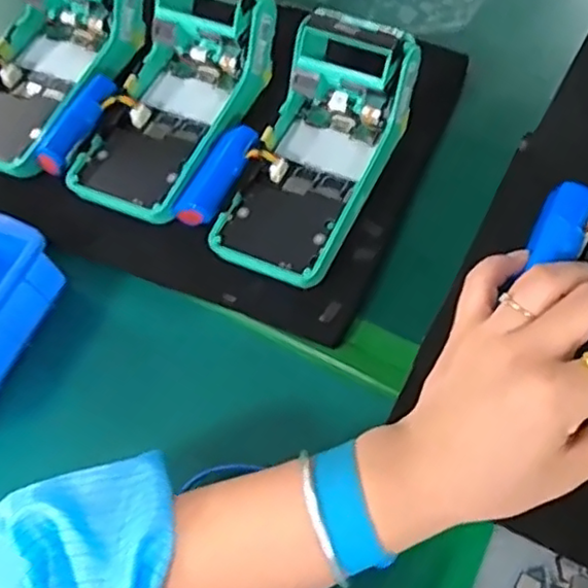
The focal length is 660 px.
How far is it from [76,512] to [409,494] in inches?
5.56

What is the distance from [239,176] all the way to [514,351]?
22.0 cm

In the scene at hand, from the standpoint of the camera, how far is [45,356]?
0.440 m

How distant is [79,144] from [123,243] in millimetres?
71

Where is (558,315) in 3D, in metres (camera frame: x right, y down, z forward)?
(0.117, 0.009, 0.271)

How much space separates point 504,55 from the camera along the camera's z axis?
1.542ft

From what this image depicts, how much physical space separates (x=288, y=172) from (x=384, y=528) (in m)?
0.236

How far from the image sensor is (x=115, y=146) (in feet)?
1.512

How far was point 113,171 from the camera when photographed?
0.458 m

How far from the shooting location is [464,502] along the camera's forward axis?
278mm

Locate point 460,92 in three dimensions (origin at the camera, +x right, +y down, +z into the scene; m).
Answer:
(0.126, -0.150, 0.468)

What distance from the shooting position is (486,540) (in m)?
0.344

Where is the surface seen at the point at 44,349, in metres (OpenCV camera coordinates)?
(-0.146, 0.034, 0.442)

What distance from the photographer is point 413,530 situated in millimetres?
285

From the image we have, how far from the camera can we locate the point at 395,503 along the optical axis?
0.936ft

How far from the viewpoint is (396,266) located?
41.4 cm
